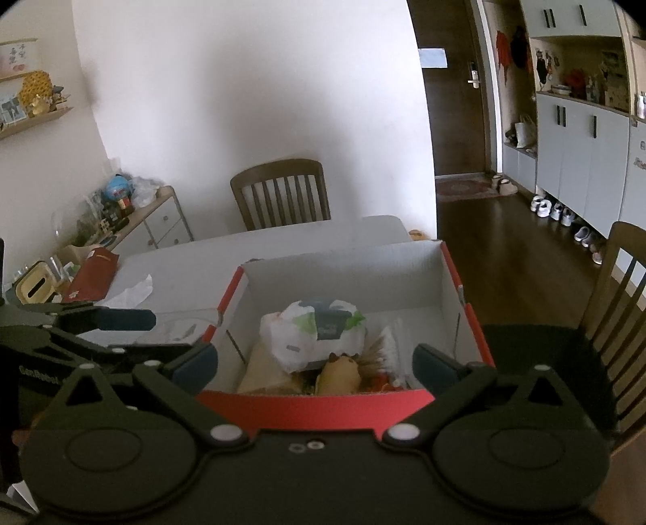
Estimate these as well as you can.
Which is the more faraway one, the red box near (x=323, y=408) or the yellow plush toy near (x=341, y=374)?
(A) the yellow plush toy
(B) the red box
Answer:
(A)
Which is the more faraway one, the crinkled white plastic bag near (x=315, y=331) or pixel (x=329, y=135)?
(A) the crinkled white plastic bag near (x=315, y=331)
(B) pixel (x=329, y=135)
Answer:
(B)
Which is the more faraway one, pixel (x=331, y=196) or pixel (x=470, y=61)?
(A) pixel (x=470, y=61)
(B) pixel (x=331, y=196)
Answer:
(A)
Which is the more faraway one, pixel (x=175, y=206) or pixel (x=308, y=120)?
(A) pixel (x=308, y=120)
(B) pixel (x=175, y=206)
Answer:
(B)
